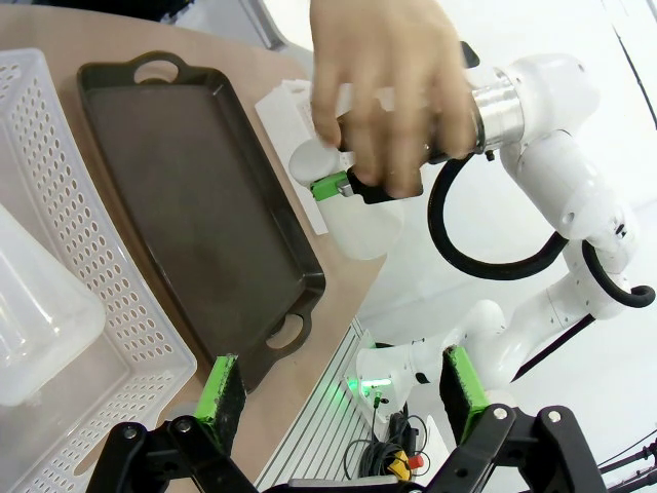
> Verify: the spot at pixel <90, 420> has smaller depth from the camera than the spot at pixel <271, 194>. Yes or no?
yes
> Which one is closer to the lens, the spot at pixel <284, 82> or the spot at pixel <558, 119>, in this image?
That's the spot at pixel <558, 119>.
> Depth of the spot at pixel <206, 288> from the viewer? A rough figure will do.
It's 40 cm away.
